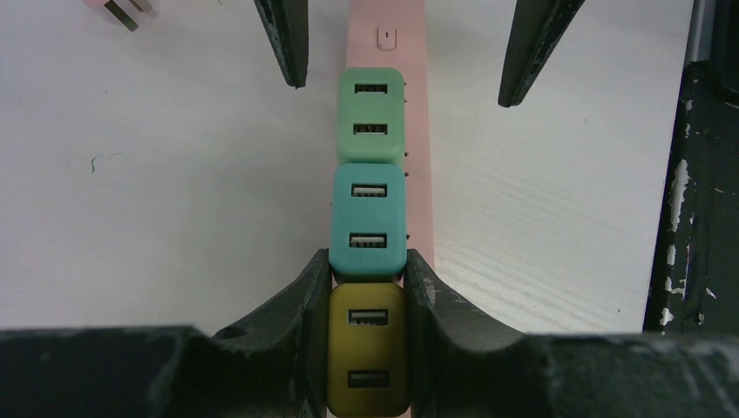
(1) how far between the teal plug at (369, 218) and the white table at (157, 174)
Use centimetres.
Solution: 14.8cm.
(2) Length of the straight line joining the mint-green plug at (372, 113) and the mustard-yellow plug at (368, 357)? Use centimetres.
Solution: 8.4cm.
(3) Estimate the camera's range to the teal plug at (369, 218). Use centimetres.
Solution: 12.6cm.
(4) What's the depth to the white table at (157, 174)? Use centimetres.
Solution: 20.9cm.
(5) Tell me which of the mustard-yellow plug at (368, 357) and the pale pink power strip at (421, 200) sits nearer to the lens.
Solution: The mustard-yellow plug.
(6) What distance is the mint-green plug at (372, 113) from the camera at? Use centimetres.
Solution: 13.9cm.
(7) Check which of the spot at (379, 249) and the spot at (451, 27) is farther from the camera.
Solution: The spot at (451, 27).
